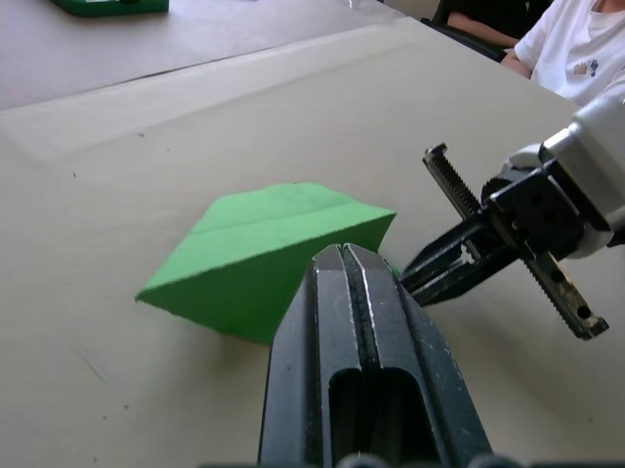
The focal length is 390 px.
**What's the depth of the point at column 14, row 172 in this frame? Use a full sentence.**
Relative to the camera, the point at column 14, row 172 sits at a depth of 19.9 cm.

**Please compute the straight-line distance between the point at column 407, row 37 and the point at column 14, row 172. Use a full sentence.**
Between the point at column 407, row 37 and the point at column 14, row 172, the distance is 50.4 cm.

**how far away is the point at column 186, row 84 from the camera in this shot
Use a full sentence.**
The point at column 186, row 84 appears at a camera distance of 30.0 cm.

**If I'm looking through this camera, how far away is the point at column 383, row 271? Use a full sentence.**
The camera is separated from the point at column 383, row 271 by 7.7 cm.

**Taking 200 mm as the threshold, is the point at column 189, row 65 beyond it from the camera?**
yes

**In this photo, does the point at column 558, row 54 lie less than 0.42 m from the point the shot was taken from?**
no

